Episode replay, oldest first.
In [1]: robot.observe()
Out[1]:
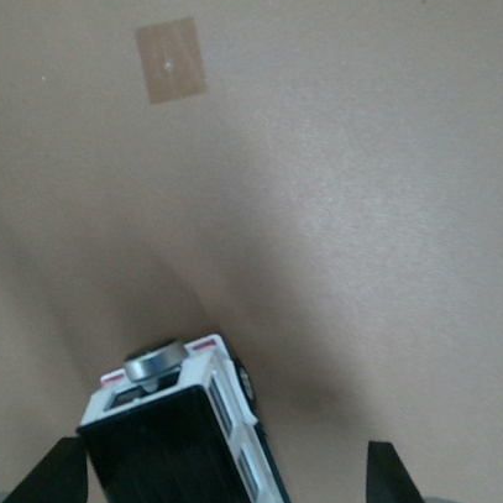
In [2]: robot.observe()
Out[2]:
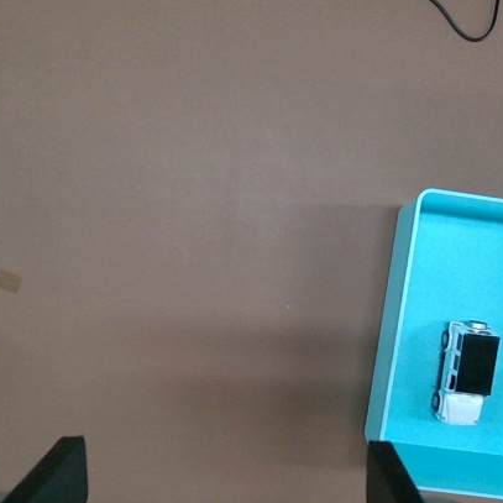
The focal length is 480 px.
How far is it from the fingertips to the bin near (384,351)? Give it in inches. 16.5 inches.
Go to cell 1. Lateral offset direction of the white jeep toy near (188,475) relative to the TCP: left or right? Left.
